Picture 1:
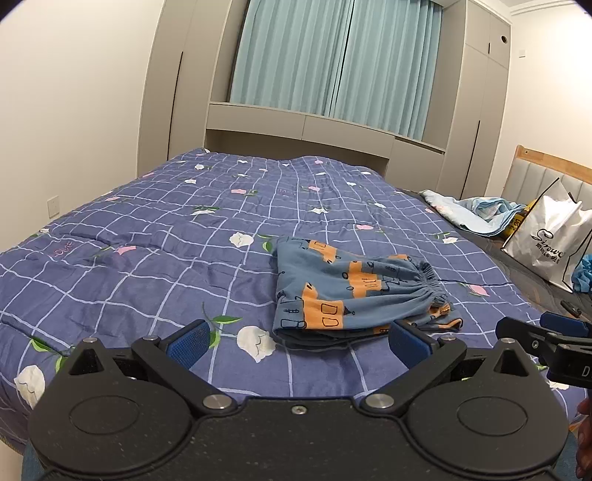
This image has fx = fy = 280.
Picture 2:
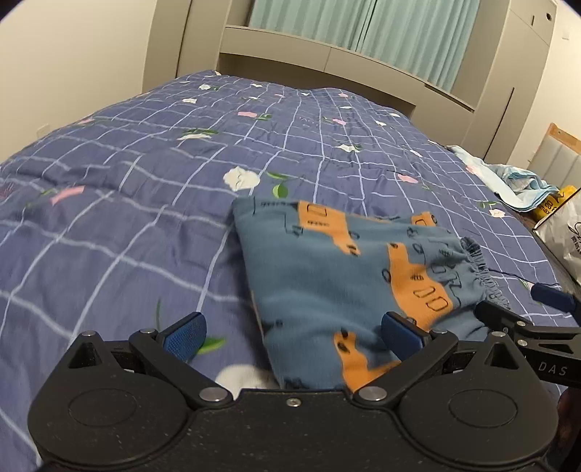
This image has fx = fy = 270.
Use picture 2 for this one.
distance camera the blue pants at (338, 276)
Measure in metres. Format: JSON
{"estimate_m": 0.164}
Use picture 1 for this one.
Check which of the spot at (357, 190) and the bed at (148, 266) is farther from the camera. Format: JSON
{"estimate": "spot at (357, 190)"}
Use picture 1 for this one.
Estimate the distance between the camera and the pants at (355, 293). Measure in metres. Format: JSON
{"estimate_m": 0.309}
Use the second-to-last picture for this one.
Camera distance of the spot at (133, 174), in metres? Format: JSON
{"estimate_m": 1.783}
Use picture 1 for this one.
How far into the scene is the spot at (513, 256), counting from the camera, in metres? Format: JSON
{"estimate_m": 0.790}
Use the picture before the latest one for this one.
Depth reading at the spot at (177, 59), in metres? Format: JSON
{"estimate_m": 1.499}
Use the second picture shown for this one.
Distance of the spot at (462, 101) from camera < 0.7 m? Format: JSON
{"estimate": false}
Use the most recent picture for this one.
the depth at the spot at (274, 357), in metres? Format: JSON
{"estimate_m": 0.130}
